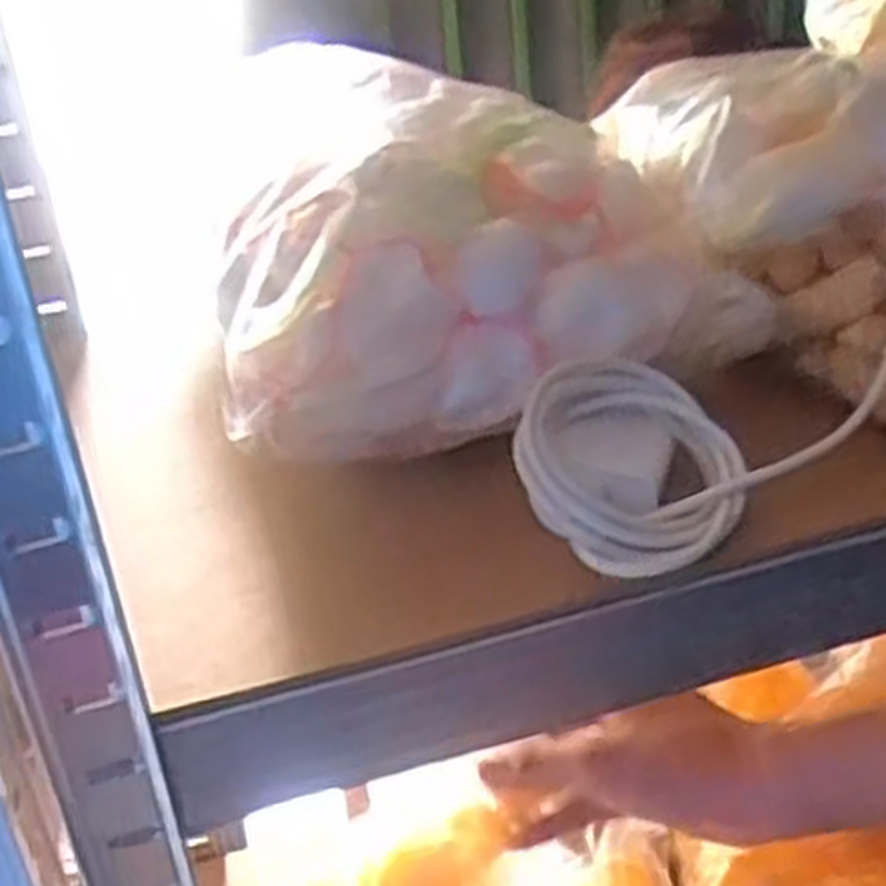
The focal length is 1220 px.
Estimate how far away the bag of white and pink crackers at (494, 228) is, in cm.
50.5
